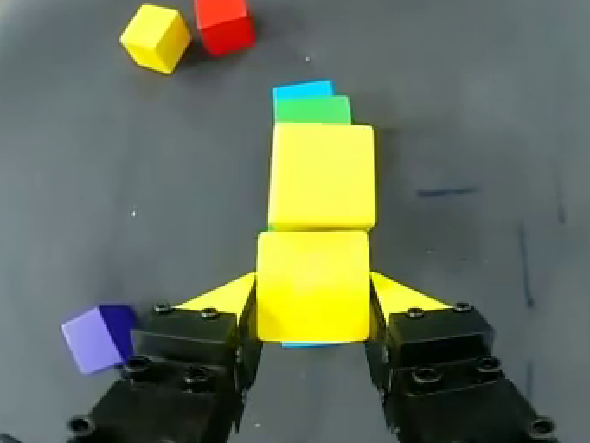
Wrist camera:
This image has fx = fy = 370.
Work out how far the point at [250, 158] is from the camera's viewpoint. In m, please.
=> 0.197
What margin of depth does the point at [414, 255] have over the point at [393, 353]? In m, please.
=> 0.104
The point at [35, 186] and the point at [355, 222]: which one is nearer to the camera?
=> point at [355, 222]
